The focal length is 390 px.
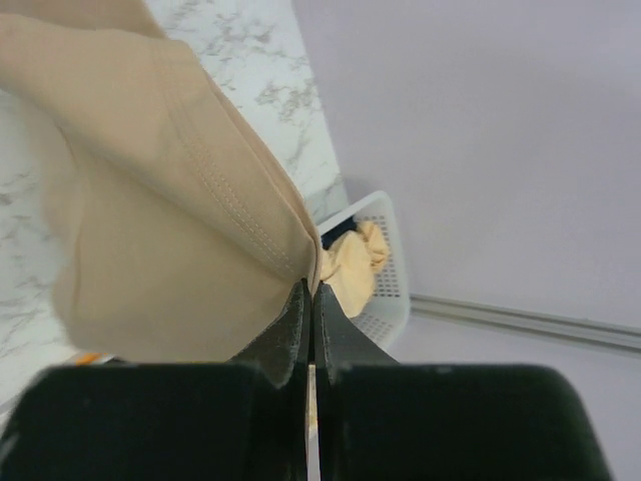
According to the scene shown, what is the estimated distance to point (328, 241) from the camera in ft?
2.032

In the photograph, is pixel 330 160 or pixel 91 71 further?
pixel 330 160

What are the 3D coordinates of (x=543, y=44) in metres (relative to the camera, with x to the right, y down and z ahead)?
(0.254, -0.222, 0.437)

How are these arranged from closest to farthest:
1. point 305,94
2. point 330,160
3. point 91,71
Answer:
1. point 91,71
2. point 305,94
3. point 330,160

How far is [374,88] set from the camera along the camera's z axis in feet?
1.965

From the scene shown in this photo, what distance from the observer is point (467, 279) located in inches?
25.50

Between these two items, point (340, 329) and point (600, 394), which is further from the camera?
point (600, 394)

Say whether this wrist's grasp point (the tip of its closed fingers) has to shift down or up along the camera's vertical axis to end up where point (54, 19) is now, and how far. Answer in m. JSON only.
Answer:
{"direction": "up", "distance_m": 0.169}

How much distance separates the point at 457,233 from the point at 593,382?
26.5cm

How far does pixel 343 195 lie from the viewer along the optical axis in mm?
723

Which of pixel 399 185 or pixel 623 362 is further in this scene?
pixel 399 185

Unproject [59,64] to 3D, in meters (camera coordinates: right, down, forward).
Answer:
(-0.169, -0.115, 0.252)

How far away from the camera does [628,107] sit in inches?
16.37

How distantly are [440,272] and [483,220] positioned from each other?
0.431 feet

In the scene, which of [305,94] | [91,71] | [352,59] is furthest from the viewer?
[305,94]

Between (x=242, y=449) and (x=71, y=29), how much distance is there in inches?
12.34

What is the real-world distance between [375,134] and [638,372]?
0.483 m

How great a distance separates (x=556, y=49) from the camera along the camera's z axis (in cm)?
43.2

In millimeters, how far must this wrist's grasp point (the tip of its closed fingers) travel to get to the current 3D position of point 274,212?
39

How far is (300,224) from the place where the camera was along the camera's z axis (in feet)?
0.512

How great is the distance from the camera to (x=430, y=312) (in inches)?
27.79

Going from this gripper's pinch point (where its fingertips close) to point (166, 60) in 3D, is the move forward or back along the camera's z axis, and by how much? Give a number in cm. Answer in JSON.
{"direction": "forward", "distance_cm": 12.7}

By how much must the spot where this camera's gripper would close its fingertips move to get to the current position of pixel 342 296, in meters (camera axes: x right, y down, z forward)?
(0.039, 0.065, 0.467)

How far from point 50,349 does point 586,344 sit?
666mm

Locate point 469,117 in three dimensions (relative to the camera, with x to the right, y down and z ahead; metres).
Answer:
(0.204, -0.167, 0.528)

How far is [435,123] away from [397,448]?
23.09 inches

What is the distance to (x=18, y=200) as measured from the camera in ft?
1.221
